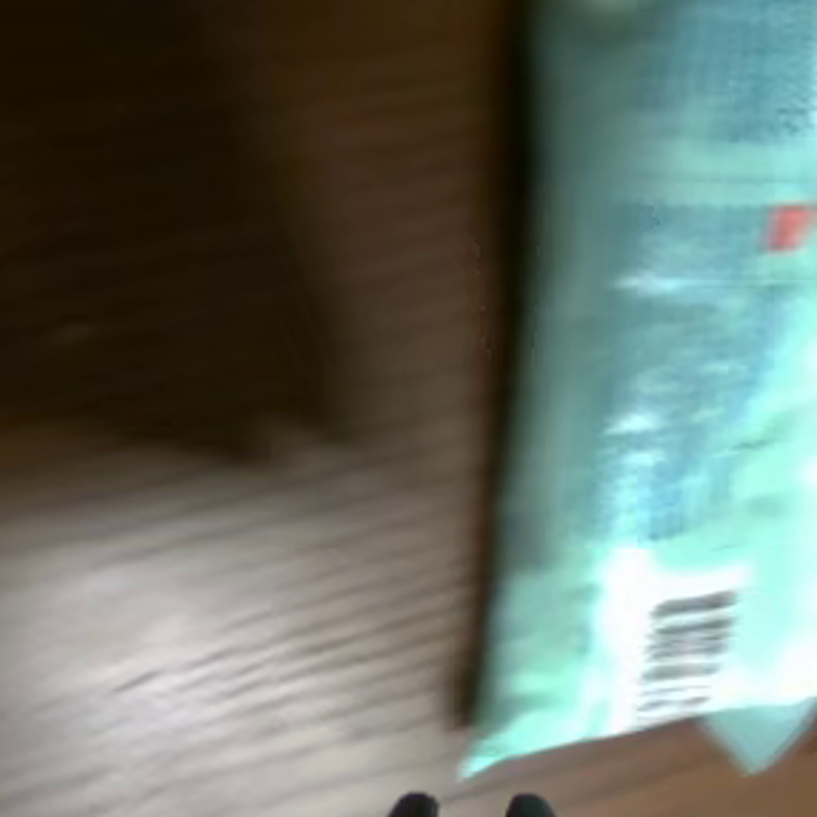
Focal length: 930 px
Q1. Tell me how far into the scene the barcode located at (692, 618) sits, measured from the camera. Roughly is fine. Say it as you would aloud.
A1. twelve centimetres

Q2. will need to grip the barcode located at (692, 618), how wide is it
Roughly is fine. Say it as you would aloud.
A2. one centimetre

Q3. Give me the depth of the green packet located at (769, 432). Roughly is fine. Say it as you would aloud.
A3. twelve centimetres

